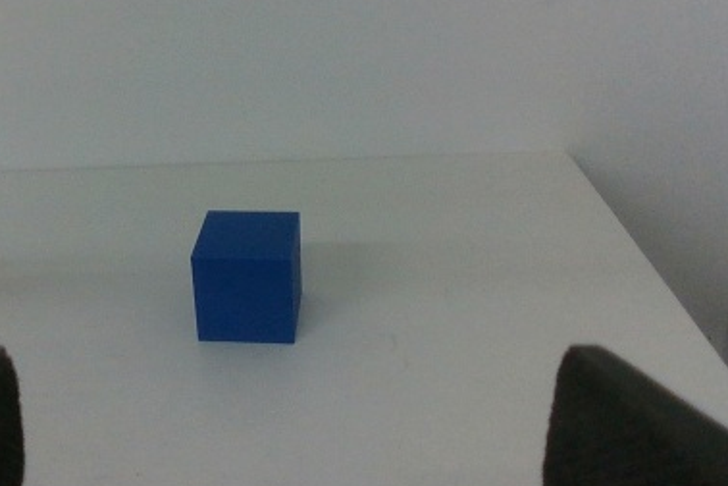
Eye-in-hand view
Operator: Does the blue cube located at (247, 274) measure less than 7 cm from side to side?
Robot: yep
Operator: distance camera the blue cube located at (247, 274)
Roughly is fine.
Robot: Estimated at 42 cm.
